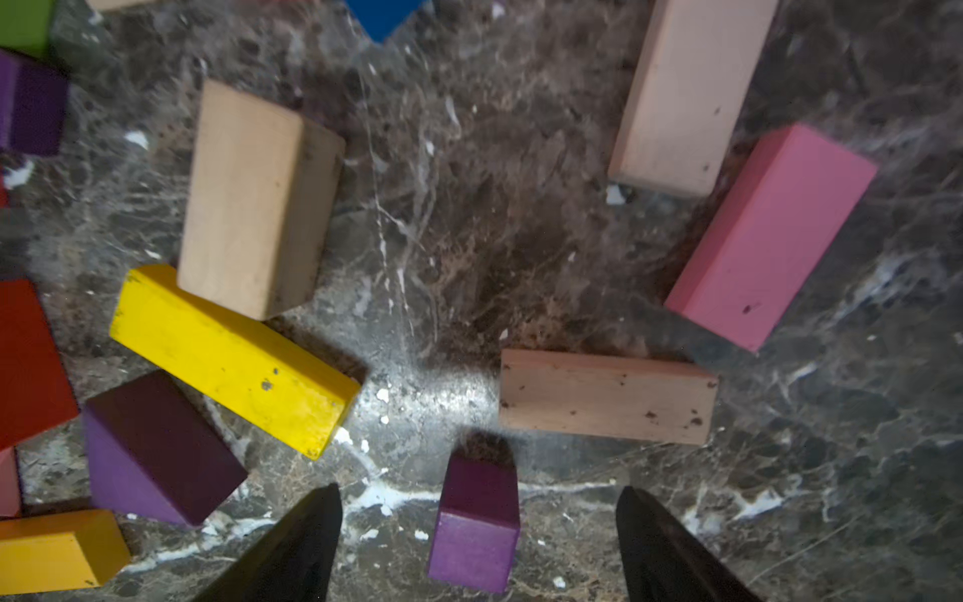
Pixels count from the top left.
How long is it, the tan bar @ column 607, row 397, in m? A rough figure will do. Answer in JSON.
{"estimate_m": 0.08}
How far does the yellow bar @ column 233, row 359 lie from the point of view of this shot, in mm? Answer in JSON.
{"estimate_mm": 128}
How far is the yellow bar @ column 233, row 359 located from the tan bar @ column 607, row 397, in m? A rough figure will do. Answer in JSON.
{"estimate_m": 0.14}
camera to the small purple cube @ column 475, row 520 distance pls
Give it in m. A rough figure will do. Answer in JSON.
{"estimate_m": 0.12}
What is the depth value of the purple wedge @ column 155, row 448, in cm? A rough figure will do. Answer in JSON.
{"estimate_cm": 13}
